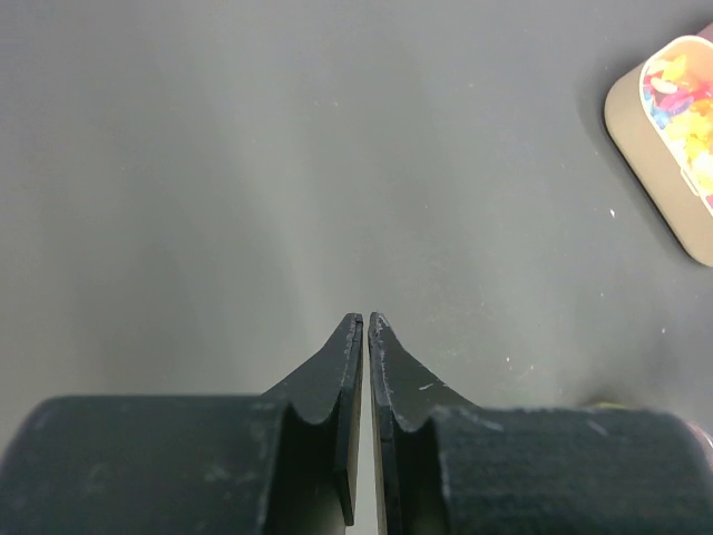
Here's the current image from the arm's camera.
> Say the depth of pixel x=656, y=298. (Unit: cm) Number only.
36.2
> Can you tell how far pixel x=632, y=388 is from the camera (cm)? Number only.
34.6
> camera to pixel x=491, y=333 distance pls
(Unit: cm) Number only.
32.1
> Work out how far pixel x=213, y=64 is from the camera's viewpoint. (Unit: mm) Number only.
294
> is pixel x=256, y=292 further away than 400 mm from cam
No
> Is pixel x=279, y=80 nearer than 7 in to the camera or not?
No
